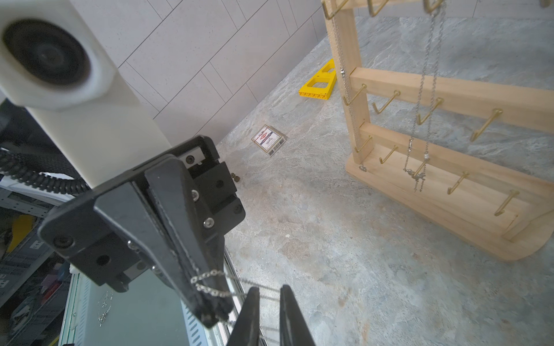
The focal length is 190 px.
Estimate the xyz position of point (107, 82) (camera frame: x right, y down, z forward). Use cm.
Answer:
(-8.2, -4.8, 9.9)

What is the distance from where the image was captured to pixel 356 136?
0.316m

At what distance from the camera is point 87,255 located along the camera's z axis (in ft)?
0.367

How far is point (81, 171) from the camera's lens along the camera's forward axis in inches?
4.30

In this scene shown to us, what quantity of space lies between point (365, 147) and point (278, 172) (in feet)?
0.669

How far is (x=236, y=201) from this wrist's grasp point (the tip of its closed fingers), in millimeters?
77

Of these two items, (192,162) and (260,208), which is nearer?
(192,162)

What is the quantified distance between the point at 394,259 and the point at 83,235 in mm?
354

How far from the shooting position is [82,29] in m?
0.085

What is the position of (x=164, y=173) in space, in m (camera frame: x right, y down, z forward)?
(-0.058, -0.005, 0.109)

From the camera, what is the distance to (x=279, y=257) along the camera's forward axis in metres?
0.381

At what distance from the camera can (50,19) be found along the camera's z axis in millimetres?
78

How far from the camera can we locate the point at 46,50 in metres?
0.083

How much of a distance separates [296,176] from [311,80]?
11.52 inches

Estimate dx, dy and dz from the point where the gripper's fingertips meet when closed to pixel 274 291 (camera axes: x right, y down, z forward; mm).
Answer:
(11, 132, 258)

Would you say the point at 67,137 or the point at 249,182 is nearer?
the point at 67,137

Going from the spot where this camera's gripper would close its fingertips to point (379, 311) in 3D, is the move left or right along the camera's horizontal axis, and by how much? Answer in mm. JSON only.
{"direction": "right", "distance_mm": 156}

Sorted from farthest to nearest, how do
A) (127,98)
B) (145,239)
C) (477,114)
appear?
(477,114) > (127,98) > (145,239)

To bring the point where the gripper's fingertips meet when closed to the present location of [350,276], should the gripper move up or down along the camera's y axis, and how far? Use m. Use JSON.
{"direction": "down", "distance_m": 0.088}

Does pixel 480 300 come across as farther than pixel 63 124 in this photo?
Yes

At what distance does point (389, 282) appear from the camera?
28.2 centimetres

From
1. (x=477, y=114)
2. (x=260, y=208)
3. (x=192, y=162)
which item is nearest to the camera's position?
(x=192, y=162)

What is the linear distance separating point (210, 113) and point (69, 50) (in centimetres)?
64.3

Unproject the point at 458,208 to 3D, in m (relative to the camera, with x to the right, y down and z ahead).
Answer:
(0.267, 0.032, 0.272)

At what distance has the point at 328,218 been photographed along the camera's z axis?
1.208ft

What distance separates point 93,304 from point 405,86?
89.4cm

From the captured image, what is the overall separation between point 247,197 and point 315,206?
18.1 centimetres
